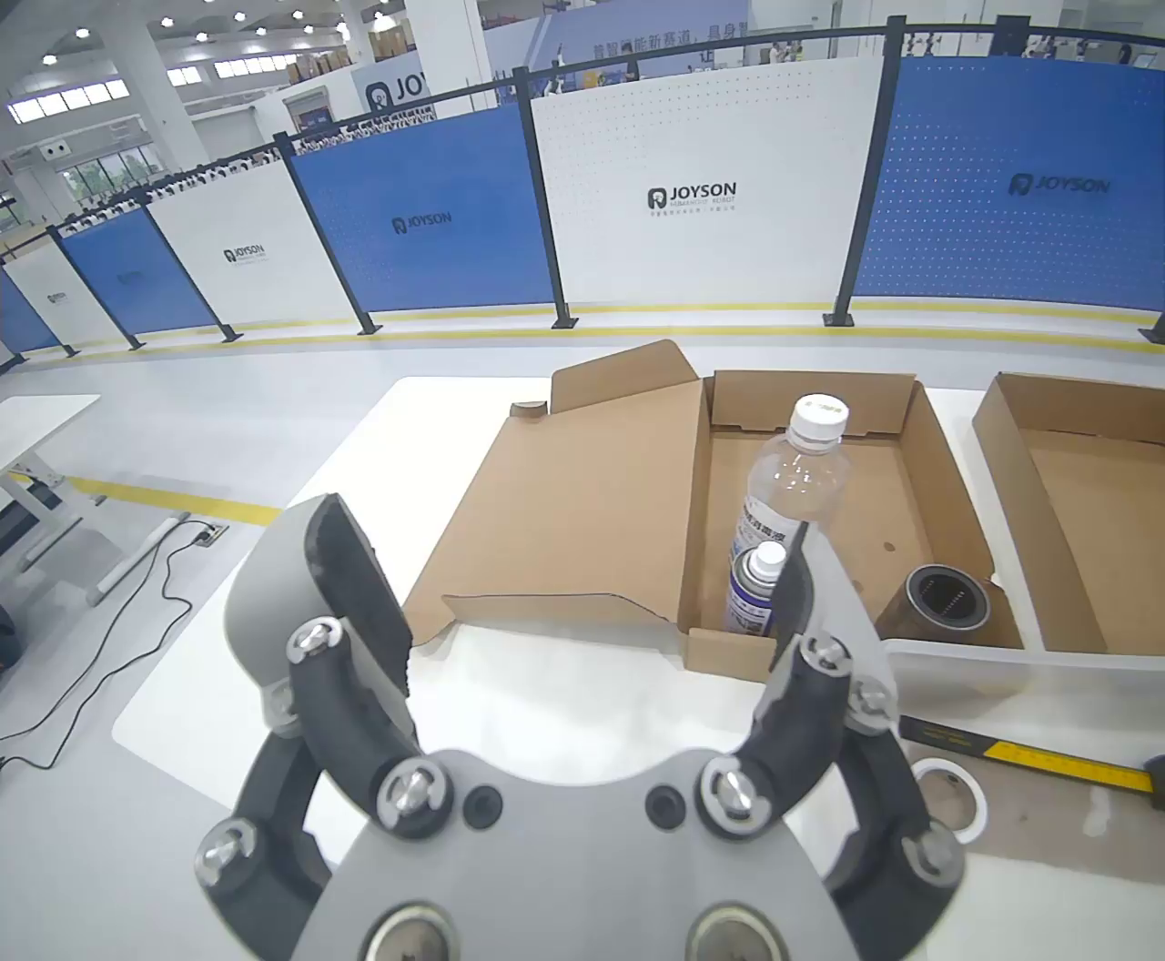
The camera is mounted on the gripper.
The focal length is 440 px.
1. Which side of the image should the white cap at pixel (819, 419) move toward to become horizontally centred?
left
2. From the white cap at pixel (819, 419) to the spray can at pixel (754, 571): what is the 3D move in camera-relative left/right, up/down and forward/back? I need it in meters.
0.027 m left / 0.093 m down / 0.029 m forward
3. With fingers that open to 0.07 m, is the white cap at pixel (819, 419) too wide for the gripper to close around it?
no
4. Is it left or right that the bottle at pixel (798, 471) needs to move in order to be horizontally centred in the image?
left
